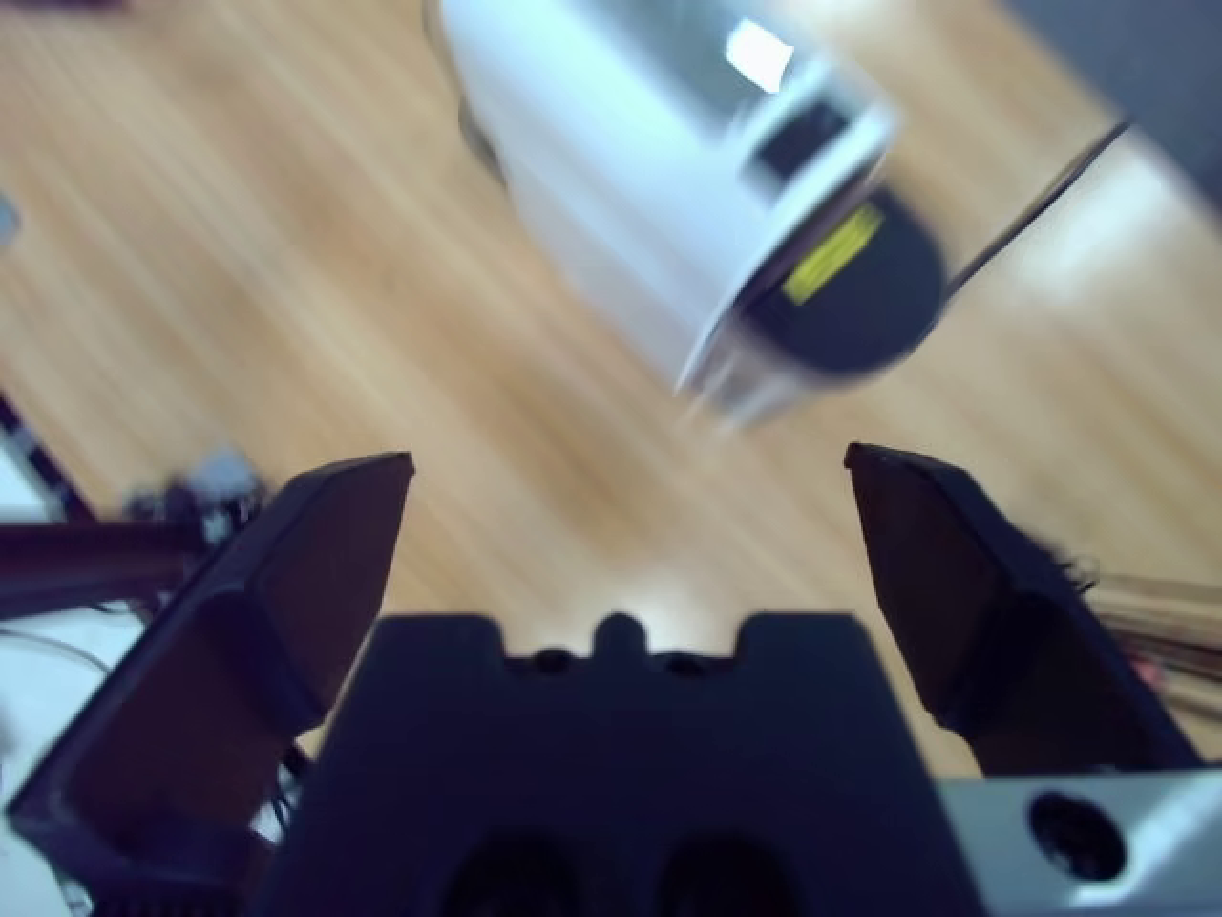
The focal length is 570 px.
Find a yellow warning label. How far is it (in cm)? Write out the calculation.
Pixel: (842, 247)
Endpoints: (790, 297), (876, 211)
Span in the image = sqrt((876 - 790)^2 + (297 - 211)^2) = 122 px
Real span ≈ 5.8 cm
Distance from the camera = focal length * real span / span in the image = 570 * 5.8 / 122 = 27.1 cm
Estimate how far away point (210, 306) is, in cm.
42.1
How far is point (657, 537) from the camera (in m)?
0.417
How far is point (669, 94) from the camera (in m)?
0.215
